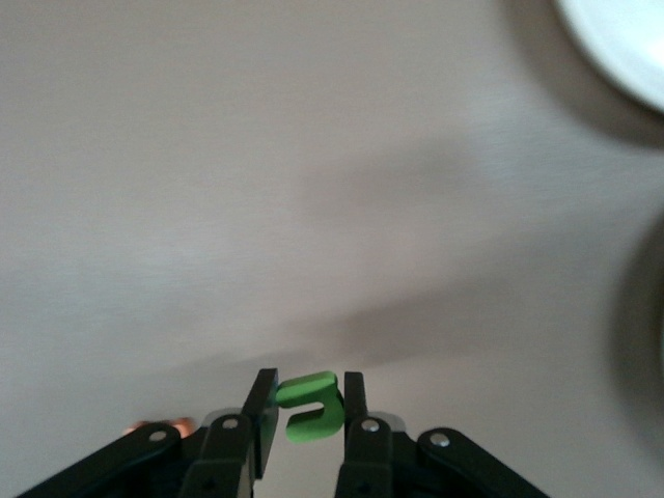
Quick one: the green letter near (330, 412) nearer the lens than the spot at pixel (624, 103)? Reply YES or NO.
YES
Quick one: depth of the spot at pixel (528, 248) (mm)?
210 mm
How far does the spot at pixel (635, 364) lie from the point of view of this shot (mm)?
215 mm
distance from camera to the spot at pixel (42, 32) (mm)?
205 mm
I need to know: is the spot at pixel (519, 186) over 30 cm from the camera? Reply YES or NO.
NO
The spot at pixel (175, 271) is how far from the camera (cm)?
21.4 cm
